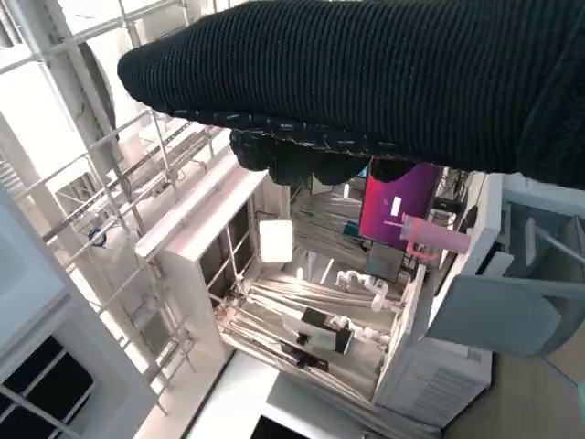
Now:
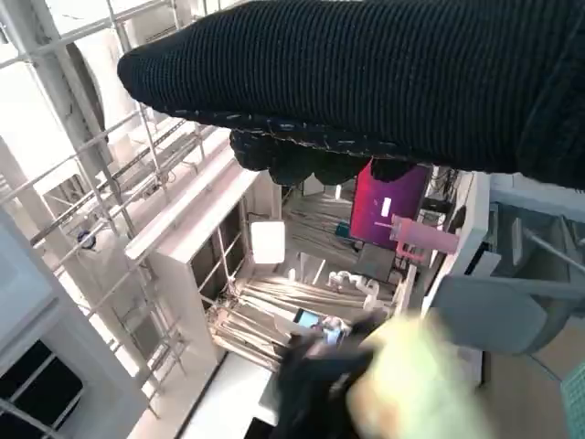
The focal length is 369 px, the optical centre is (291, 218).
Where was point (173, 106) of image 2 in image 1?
on the gripper
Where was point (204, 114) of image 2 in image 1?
on the gripper
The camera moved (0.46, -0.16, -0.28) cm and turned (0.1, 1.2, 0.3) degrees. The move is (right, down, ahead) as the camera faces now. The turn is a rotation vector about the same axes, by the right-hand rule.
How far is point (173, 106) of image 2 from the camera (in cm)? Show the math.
Match in image 1: it moves with the camera, so can't triangulate
Estimated depth ~ 7.8 cm
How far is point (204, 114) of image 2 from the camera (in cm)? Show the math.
Match in image 1: it moves with the camera, so can't triangulate
Estimated depth ~ 7.8 cm
